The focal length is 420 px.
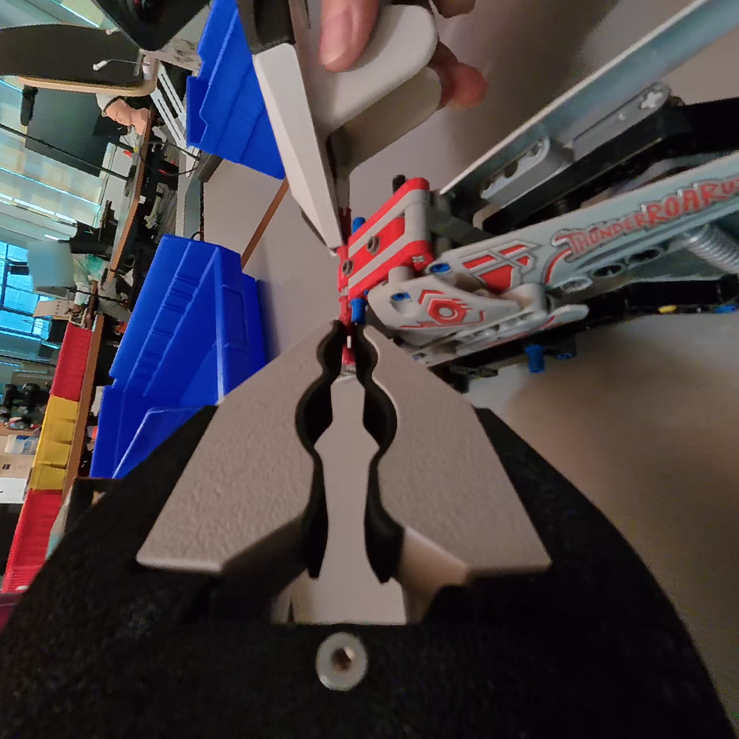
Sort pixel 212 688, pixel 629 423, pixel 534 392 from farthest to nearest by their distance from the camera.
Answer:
pixel 534 392
pixel 629 423
pixel 212 688

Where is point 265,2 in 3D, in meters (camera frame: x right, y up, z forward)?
(-0.034, 0.118, 0.135)

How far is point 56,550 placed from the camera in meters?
0.063

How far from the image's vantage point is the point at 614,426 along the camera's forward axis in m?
0.156

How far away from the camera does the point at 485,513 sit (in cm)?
7.4

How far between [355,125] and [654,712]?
187mm

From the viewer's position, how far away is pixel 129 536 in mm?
66

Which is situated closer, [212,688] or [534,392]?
[212,688]

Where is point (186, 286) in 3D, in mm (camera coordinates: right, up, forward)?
(-208, 92, 465)

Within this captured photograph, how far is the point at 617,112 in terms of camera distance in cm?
10.6

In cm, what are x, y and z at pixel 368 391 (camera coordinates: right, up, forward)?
(-0.1, -0.6, 10.4)

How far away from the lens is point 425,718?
0.046 meters

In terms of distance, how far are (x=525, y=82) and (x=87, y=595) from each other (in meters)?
0.271

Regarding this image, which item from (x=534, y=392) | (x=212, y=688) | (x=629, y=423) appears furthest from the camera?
(x=534, y=392)

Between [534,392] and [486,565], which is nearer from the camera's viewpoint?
[486,565]

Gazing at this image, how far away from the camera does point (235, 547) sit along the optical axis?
2.57 inches

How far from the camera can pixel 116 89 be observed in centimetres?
76.9

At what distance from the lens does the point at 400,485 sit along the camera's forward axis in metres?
0.078

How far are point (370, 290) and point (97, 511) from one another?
94 mm

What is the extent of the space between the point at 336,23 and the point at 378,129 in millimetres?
41

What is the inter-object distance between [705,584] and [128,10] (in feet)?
1.025

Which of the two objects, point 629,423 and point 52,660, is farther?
point 629,423

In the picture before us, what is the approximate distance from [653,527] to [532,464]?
8.8 centimetres
